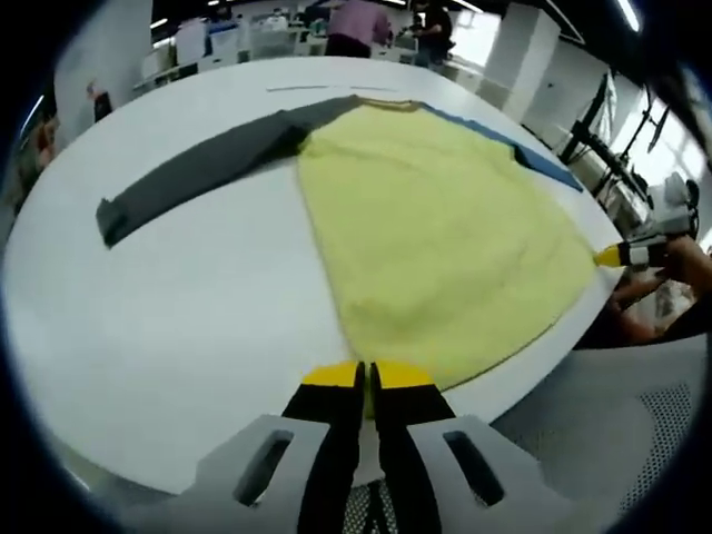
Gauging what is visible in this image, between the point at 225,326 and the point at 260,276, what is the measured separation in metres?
0.041

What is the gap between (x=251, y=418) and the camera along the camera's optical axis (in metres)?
0.095

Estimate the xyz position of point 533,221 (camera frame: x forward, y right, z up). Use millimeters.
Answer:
(229, 202, 48)

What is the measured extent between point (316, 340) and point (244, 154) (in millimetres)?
206

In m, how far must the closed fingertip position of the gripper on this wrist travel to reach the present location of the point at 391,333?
0.023

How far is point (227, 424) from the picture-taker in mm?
89

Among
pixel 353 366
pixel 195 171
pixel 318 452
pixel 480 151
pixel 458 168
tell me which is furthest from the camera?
pixel 480 151

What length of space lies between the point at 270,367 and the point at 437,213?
0.177 metres

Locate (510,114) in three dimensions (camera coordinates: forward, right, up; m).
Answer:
(2.975, 2.556, 2.604)

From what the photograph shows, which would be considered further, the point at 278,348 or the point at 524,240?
the point at 524,240

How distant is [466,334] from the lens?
142 mm

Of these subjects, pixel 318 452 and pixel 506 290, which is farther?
pixel 506 290

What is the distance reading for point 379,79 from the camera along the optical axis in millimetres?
495

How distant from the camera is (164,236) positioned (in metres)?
0.145

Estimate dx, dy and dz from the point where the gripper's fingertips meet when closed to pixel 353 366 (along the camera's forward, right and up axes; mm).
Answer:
(-19, -3, 0)

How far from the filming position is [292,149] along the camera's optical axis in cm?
22.4

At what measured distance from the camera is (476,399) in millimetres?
117

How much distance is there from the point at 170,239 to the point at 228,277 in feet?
0.244

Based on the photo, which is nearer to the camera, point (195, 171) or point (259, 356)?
point (259, 356)

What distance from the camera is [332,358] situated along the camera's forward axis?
0.403 ft

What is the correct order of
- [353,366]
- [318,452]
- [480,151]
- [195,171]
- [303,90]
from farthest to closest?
[303,90] > [480,151] > [195,171] > [353,366] > [318,452]

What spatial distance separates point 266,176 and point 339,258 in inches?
4.55

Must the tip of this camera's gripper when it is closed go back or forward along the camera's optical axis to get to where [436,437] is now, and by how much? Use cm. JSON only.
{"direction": "back", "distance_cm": 7.1}

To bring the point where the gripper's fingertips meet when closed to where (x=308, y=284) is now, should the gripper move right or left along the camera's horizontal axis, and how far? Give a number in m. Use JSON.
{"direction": "left", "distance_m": 0.033}

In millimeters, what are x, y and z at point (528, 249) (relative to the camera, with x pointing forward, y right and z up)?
(200, 168, 12)

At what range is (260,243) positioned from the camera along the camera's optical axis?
0.157m

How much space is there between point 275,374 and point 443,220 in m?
0.174
